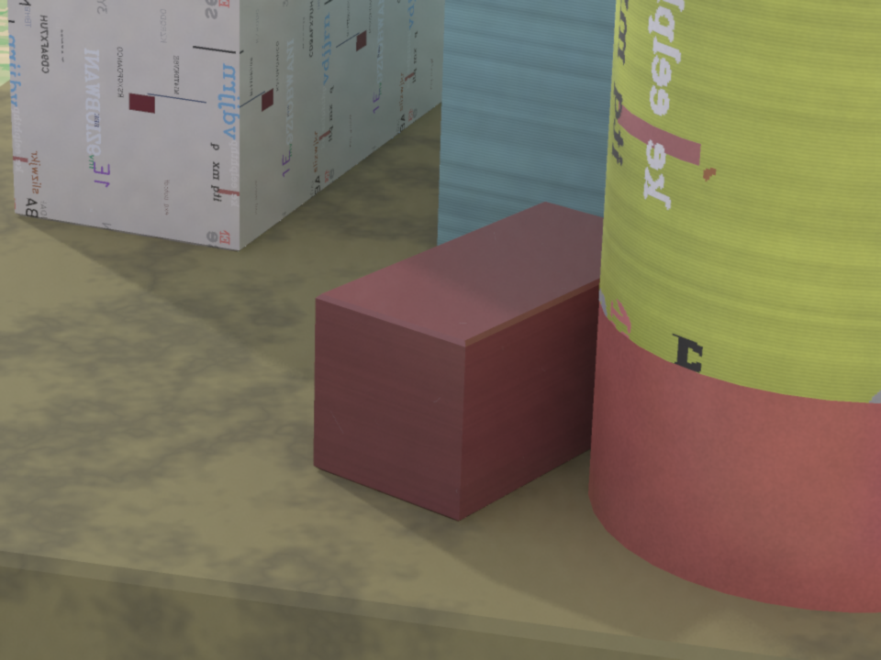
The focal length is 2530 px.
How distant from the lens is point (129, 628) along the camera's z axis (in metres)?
0.450

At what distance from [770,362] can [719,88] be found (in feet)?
0.156

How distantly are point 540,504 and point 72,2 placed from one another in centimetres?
18.8

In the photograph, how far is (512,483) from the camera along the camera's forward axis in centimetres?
47.9

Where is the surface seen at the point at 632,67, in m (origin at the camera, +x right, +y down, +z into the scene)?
(0.033, -0.045, 0.434)

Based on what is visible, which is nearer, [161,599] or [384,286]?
[161,599]

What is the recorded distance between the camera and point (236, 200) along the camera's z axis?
591 mm

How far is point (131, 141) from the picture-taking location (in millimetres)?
596

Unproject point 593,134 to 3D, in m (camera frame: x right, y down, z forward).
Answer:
(0.034, -0.044, 0.565)

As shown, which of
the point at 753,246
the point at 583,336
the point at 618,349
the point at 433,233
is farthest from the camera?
the point at 433,233

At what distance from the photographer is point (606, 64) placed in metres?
0.557

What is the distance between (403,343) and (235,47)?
0.453ft

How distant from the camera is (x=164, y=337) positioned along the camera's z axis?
547mm

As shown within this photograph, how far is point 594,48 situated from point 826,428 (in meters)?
0.155

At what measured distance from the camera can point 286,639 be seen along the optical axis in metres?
0.443

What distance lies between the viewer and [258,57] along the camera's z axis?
1.927 ft

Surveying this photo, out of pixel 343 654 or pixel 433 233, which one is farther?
pixel 433 233
